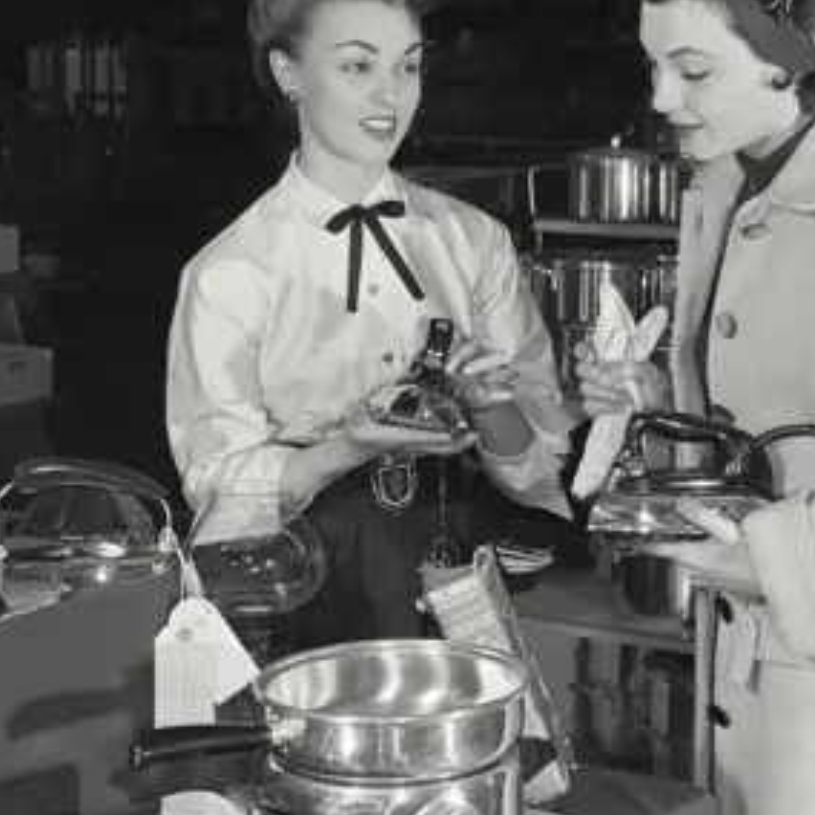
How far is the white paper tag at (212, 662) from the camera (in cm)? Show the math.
Opposite edges: (204, 598), (204, 724)
True size ≈ 12.0 cm
Size in the image = 724 − 598 = 126 px
Focal length ≈ 2370 px
Depth = focal length × true size ÷ size in the image = 2370 × 12.0 ÷ 126 = 225.7 cm
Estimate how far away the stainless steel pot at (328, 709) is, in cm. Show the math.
Opposite edges: (138, 737), (522, 734)
True size ≈ 32.4 cm
Size in the image = √((522 − 138)² + (737 − 734)²) = 384 px
Depth = focal length × true size ÷ size in the image = 2370 × 32.4 ÷ 384 = 200.0 cm
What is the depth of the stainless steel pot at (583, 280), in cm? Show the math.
Opposite edges: (531, 288), (646, 281)
True size ≈ 23.7 cm
Size in the image = √((646 − 531)² + (288 − 281)²) = 115 px
Depth = focal length × true size ÷ size in the image = 2370 × 23.7 ÷ 115 = 488.4 cm
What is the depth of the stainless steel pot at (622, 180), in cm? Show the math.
Opposite edges: (568, 178), (688, 180)
True size ≈ 26.8 cm
Size in the image = √((688 − 568)² + (180 − 178)²) = 120 px
Depth = focal length × true size ÷ size in the image = 2370 × 26.8 ÷ 120 = 529.3 cm
